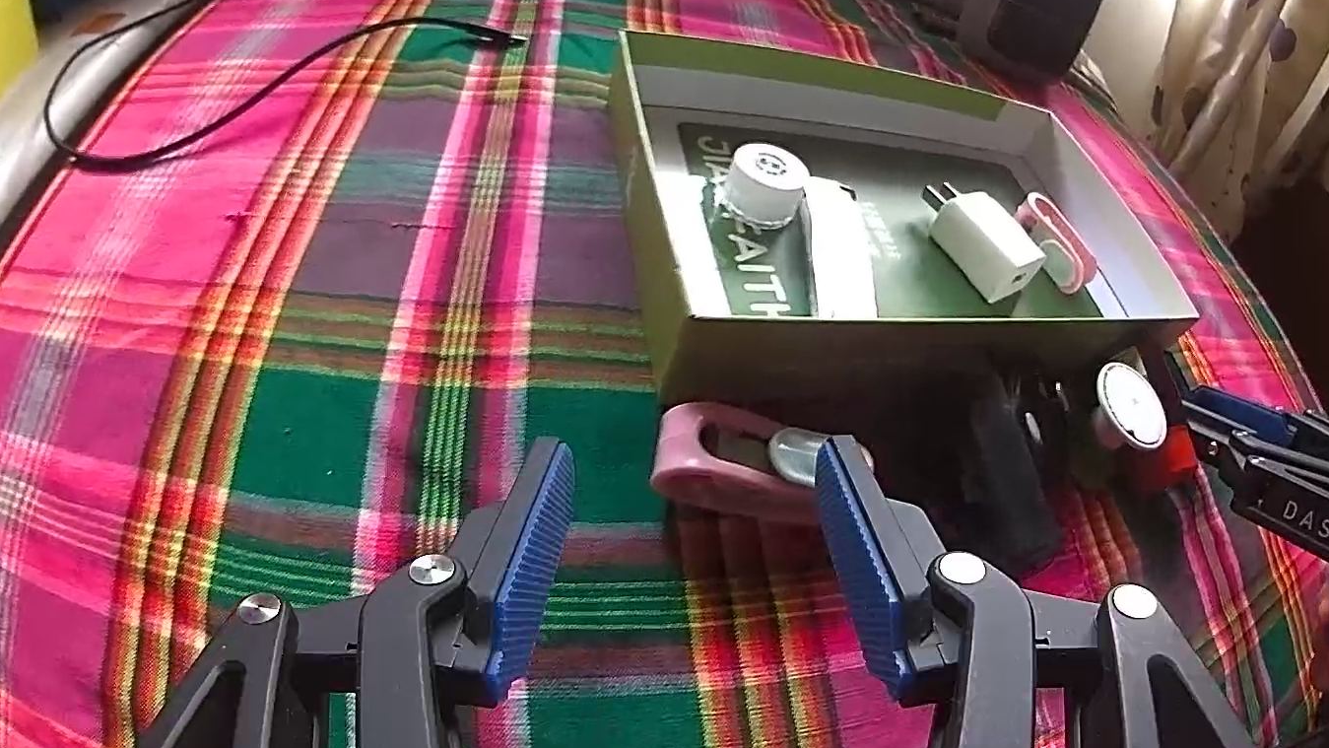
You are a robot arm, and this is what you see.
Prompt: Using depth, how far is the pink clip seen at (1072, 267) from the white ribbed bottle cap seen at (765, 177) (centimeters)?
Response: 14.7

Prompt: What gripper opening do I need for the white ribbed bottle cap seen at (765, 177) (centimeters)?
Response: 2.7

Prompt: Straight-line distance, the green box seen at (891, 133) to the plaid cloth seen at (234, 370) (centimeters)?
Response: 28.5

